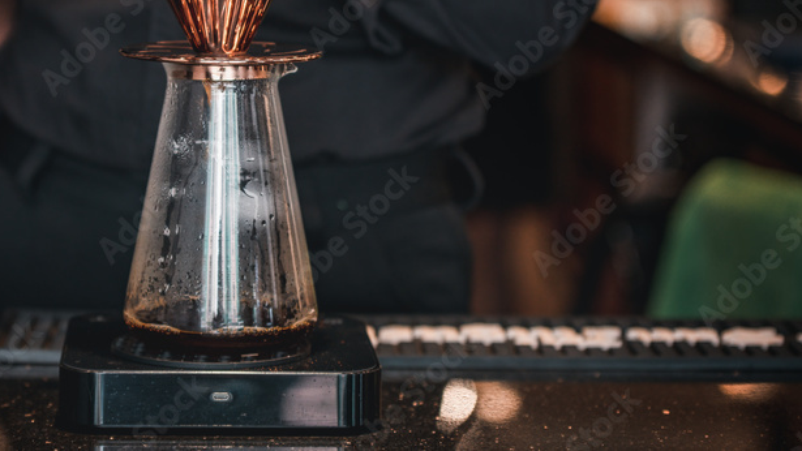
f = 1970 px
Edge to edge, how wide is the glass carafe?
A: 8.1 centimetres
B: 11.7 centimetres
A
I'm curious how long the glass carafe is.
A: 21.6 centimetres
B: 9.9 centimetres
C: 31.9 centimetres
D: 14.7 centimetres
D
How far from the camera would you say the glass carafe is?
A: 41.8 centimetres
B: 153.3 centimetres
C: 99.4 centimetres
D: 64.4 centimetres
C
